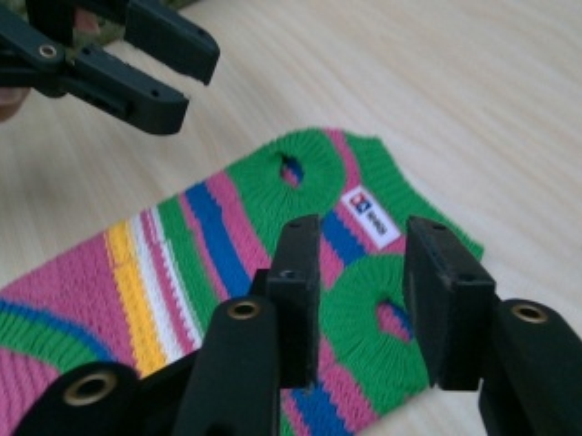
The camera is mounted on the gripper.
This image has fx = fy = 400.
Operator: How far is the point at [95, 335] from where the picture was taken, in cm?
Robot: 21.4 cm
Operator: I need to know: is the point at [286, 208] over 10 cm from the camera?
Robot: yes
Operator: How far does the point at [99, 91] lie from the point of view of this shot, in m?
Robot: 0.153 m
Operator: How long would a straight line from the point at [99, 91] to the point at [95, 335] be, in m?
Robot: 0.127 m
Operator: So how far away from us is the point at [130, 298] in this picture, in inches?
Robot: 8.6 in
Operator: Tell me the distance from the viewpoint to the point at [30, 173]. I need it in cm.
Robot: 28.7 cm
